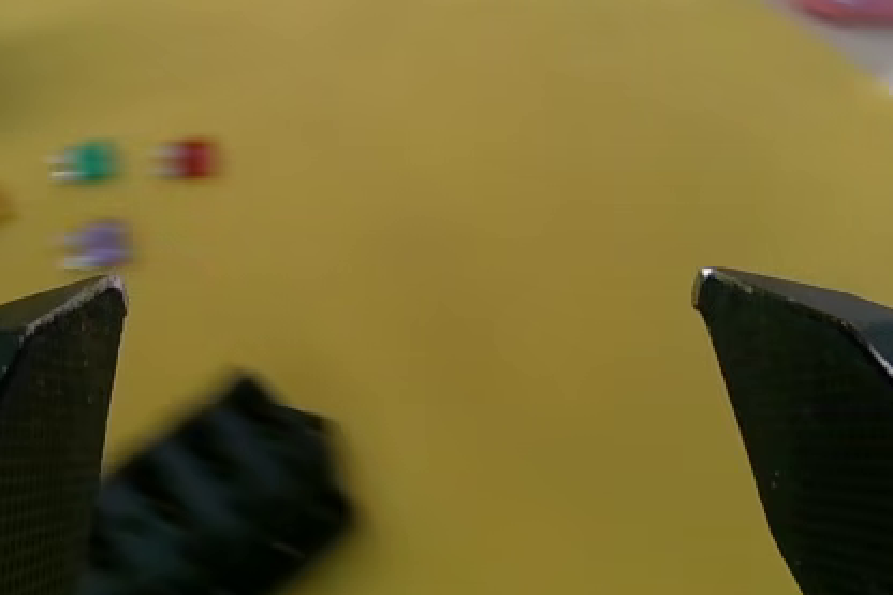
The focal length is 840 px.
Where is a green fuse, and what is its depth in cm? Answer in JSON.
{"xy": [89, 162], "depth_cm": 31.2}
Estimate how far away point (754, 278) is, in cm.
9.7
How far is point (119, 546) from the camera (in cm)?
18.1
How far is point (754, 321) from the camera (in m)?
0.090
